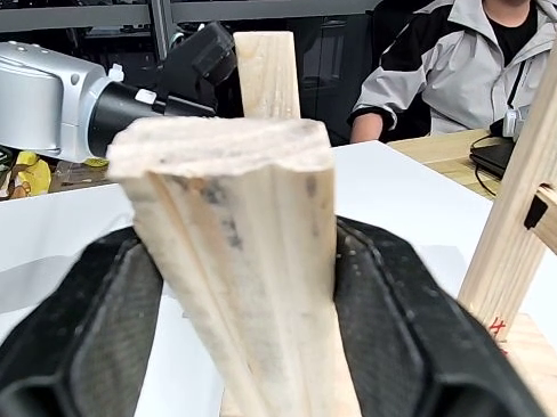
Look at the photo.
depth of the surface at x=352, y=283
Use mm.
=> 77
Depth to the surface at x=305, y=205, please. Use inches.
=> 2.8
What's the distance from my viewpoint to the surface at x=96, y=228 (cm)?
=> 41.3
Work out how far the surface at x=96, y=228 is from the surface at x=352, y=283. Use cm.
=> 41.4
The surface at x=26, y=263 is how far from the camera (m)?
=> 0.359
